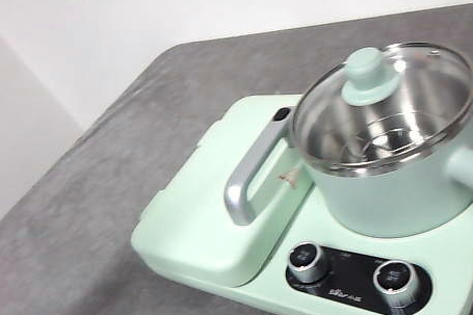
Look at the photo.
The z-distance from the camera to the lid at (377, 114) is 38.2 centimetres.
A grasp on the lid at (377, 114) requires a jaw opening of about 9.8 centimetres.
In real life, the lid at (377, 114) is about 14.9 centimetres long.
